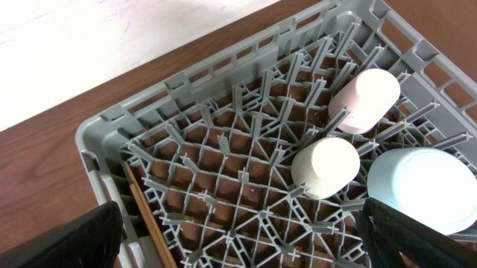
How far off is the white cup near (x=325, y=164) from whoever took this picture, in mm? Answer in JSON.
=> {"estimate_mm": 279}
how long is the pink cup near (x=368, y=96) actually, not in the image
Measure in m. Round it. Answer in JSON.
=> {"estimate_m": 0.10}
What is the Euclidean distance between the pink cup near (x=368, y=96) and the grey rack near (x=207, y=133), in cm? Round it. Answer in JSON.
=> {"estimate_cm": 24}
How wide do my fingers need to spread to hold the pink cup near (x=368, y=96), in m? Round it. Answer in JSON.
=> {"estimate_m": 0.06}
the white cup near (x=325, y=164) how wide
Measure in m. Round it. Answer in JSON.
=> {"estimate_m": 0.08}
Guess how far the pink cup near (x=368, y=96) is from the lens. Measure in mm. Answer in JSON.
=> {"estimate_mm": 310}
